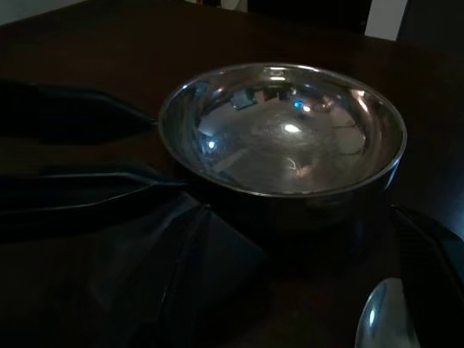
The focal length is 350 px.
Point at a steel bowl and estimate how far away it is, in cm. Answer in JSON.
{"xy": [305, 135], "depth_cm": 25.7}
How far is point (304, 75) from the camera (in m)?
0.275
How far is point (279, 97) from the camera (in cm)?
27.4
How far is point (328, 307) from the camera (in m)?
0.189
